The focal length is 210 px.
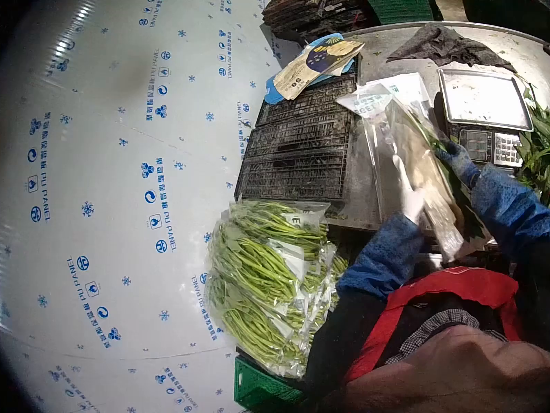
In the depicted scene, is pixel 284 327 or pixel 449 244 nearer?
pixel 449 244

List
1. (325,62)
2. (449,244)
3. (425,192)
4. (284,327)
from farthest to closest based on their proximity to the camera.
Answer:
1. (325,62)
2. (284,327)
3. (425,192)
4. (449,244)

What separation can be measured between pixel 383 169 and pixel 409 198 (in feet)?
0.971

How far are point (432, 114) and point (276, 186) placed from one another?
725 millimetres

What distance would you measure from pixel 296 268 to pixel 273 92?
968 mm

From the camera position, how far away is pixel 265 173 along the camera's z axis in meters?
0.989

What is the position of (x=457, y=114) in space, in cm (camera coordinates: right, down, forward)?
(54.9, -28.7, 41.8)

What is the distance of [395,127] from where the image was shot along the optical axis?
50.6cm

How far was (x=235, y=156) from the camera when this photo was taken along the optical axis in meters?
1.103

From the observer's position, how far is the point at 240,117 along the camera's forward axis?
113.1 cm

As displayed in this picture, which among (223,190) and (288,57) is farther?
(288,57)

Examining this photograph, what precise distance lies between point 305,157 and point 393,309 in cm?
70.4

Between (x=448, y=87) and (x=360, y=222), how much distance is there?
22.99 inches

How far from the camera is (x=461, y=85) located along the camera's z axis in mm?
415

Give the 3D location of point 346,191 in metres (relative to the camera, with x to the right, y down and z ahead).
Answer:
(0.256, -0.053, 0.724)

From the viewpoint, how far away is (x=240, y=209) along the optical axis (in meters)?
0.929

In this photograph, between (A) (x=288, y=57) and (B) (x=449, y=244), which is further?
(A) (x=288, y=57)

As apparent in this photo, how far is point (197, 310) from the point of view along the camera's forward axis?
88.6cm

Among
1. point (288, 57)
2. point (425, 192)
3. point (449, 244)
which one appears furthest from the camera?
point (288, 57)

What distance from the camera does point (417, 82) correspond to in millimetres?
625

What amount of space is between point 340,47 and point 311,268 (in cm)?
112.4

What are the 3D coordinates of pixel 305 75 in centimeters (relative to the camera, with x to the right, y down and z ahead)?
(14.5, -68.9, 95.5)

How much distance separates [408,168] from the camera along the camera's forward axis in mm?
443
